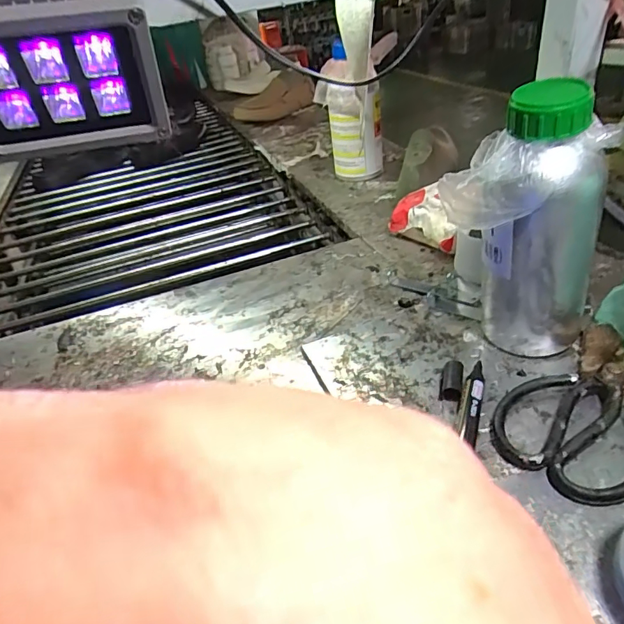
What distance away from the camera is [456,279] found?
0.547 meters

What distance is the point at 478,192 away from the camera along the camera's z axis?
0.367m

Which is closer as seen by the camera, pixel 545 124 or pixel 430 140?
pixel 545 124

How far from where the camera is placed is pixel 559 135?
1.063ft

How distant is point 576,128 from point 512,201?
60 millimetres

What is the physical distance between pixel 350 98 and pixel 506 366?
52.6cm

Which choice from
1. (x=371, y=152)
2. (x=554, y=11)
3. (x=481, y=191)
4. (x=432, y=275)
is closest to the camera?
(x=481, y=191)

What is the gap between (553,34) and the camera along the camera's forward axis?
0.448 meters

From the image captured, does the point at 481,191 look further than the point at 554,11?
No

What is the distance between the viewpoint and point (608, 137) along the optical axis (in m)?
0.323

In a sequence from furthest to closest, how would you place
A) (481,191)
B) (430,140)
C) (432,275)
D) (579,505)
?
(430,140) → (432,275) → (481,191) → (579,505)

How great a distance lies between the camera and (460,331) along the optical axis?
0.475 metres

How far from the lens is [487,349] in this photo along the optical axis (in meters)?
0.453

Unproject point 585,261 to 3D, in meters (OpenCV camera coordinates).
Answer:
(0.229, -0.042, 0.397)

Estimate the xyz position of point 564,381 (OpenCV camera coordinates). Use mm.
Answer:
(209, 57, 393)

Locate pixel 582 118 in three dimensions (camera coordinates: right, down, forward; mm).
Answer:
(182, -130, 319)

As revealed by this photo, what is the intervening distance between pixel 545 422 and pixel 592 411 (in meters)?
0.041

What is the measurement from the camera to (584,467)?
1.132 ft

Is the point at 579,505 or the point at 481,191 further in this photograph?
the point at 481,191

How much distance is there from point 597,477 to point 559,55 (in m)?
0.381

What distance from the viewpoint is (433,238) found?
0.604m

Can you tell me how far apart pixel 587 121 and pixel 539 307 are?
0.555 ft

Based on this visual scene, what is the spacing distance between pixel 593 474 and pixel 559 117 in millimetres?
250
